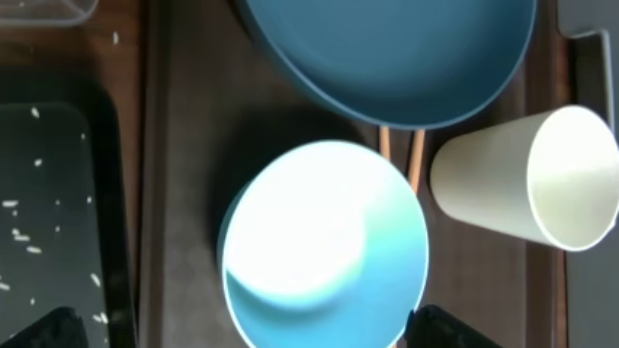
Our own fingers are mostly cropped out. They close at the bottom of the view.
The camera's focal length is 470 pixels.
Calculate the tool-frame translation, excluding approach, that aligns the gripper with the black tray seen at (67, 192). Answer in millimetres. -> 89 mm left / 45 mm down
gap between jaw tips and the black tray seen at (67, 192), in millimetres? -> About 169 mm
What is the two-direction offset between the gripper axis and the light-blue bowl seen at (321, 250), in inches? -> 1.9 in right / 4.0 in down
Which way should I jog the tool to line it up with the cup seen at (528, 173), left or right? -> Right
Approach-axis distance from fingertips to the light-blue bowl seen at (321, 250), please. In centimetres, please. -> About 16.4 cm
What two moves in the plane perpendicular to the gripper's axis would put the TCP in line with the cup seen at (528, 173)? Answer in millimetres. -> 144 mm right / 36 mm down
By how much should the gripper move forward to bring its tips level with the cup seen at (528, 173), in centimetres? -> About 14.1 cm
